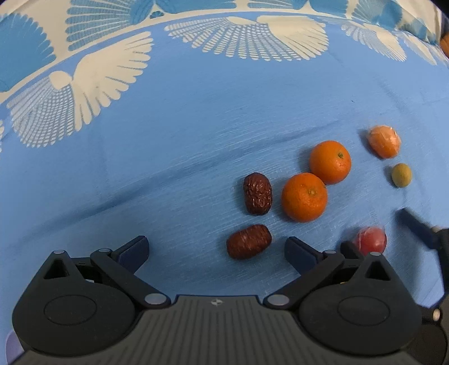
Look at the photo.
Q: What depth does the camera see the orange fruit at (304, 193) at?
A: Estimated at 5.4in.
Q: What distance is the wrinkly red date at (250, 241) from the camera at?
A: Looks like 5.4in.
